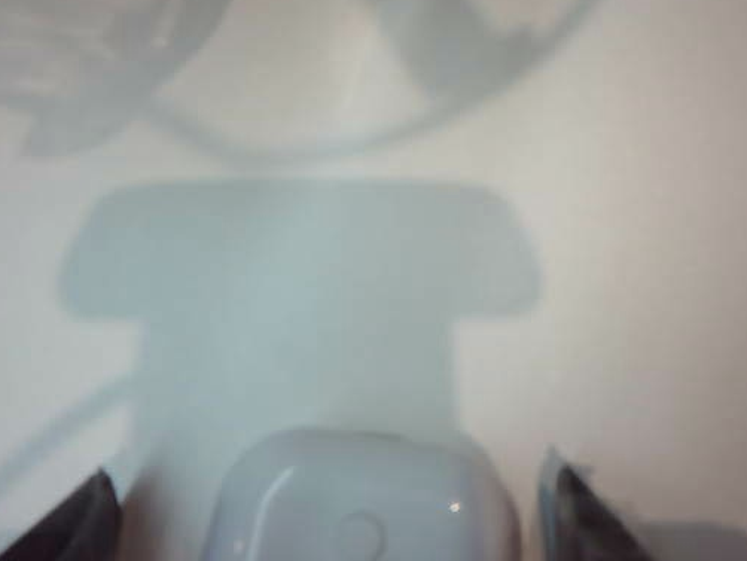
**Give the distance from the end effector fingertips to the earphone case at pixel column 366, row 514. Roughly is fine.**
1 centimetre

